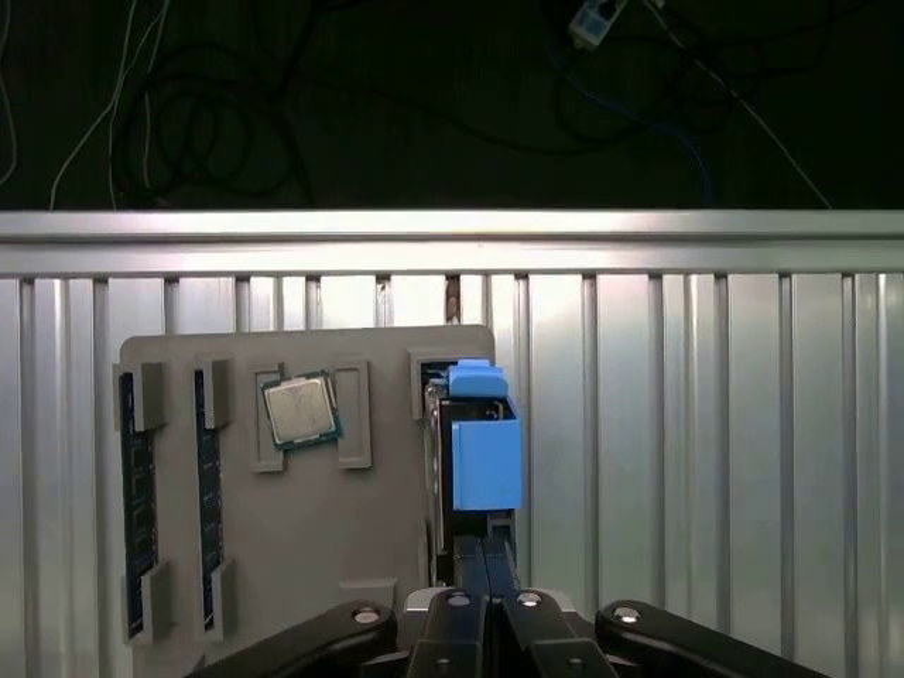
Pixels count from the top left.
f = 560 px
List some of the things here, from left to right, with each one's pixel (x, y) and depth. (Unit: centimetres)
1. silver CPU chip: [301, 410]; 29.6 cm
2. gray plastic tray: [307, 533]; 30.9 cm
3. blue and black device: [478, 428]; 16.2 cm

